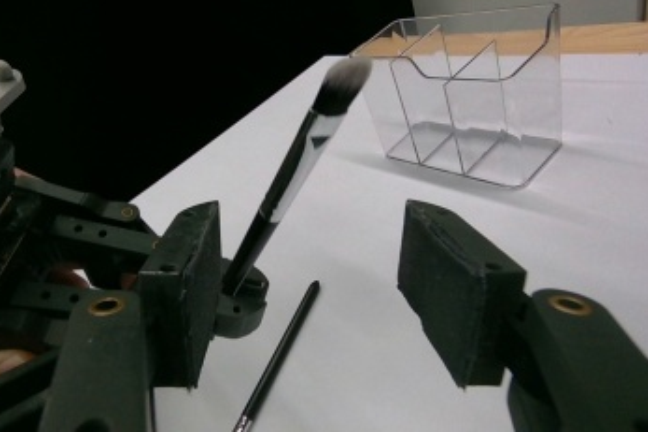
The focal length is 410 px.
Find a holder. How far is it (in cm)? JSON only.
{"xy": [464, 86], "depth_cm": 25.3}
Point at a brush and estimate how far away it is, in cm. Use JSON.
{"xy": [348, 72], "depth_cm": 8.2}
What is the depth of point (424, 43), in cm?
31.5
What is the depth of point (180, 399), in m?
0.268
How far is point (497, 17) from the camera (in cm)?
26.5
